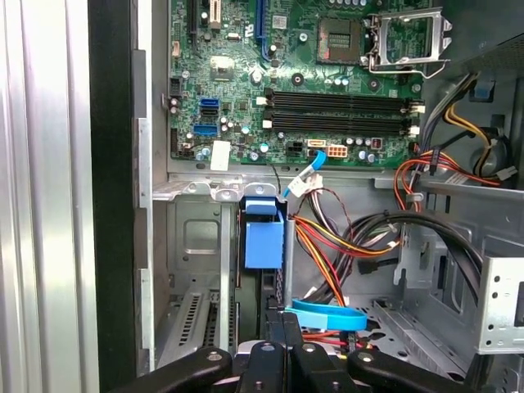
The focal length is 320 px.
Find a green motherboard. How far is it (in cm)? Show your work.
Location: (270, 78)
Opposite edges: (170, 83), (421, 83)
Span in pixels = 421 − 170 = 251 px
True span ≈ 24.2 cm
Depth = focal length × true span ÷ span in pixels = 320 × 24.2 ÷ 251 = 30.9 cm
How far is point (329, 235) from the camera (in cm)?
26.8
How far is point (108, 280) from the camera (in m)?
0.160
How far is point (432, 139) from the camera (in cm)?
33.6
